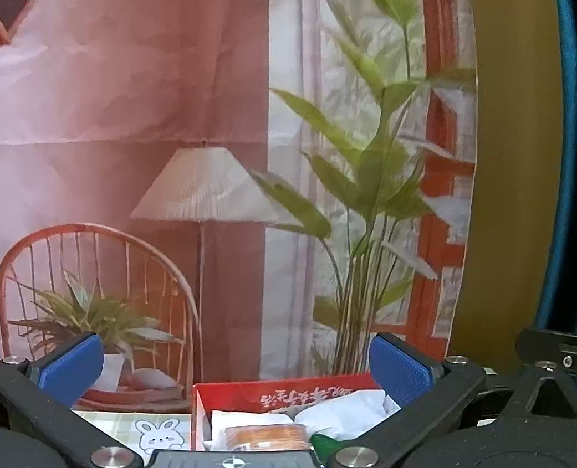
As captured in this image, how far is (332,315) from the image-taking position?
28.20 inches

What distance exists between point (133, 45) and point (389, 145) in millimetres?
448

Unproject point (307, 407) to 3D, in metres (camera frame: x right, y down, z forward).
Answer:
(0.032, 0.240, 0.534)

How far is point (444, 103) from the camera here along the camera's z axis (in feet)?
2.135

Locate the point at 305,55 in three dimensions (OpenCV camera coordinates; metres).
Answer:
(0.033, -0.284, 0.613)

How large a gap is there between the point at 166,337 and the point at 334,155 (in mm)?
424

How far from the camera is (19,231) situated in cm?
60.4

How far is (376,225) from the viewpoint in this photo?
2.257ft

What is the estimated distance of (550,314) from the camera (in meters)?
0.771

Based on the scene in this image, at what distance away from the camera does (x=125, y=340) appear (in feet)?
2.215

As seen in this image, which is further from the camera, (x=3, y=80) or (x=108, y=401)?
(x=108, y=401)

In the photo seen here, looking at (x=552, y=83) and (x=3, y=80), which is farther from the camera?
(x=552, y=83)

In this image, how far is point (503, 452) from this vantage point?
0.056m

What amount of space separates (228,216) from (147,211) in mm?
133

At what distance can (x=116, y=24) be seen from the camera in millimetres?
556

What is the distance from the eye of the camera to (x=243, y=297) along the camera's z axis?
687 mm

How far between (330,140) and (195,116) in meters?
0.217

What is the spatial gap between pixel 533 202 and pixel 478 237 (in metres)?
0.161

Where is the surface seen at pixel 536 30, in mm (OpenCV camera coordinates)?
(537, -420, 669)

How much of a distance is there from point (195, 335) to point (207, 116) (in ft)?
1.227
